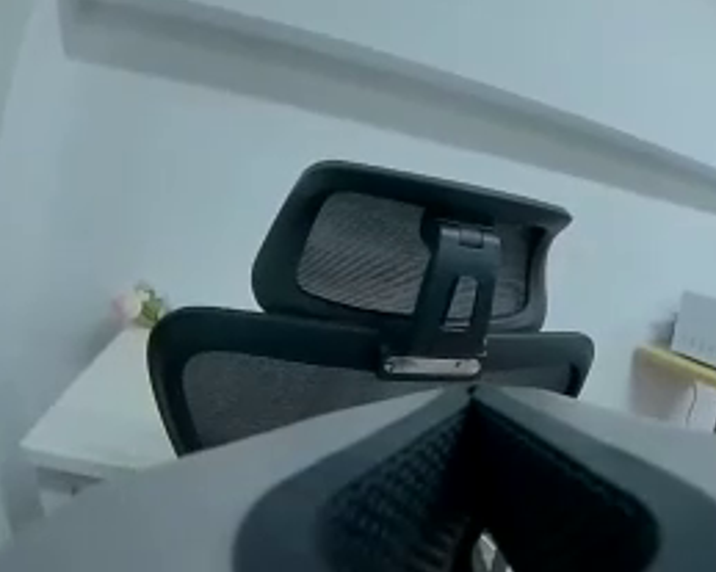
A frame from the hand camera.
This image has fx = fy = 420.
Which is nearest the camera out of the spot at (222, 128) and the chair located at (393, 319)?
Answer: The nearer one is the chair located at (393, 319).
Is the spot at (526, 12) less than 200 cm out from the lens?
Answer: yes
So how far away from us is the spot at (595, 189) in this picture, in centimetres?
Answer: The depth is 119.0 cm.
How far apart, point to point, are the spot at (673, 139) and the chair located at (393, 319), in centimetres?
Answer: Looks like 139.5 cm.
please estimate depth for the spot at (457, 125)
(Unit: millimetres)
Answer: 1048 mm or so.
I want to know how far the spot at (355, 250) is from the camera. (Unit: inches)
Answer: 14.9 in from the camera.
